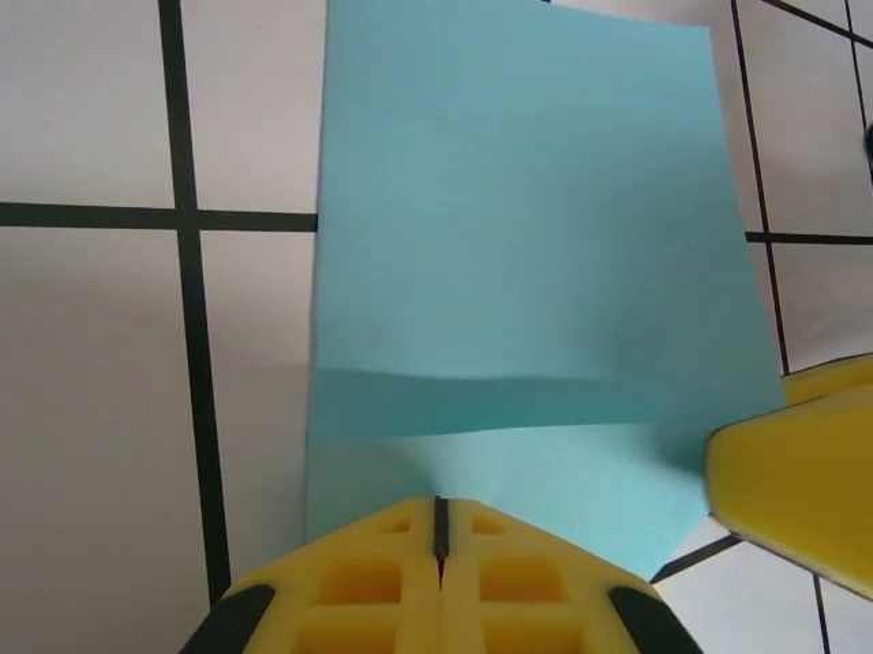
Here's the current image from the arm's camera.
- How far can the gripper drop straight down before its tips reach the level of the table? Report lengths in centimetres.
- around 2.4 centimetres
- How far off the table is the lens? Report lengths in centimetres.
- around 10.8 centimetres
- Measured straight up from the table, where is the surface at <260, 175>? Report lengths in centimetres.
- around 0.0 centimetres
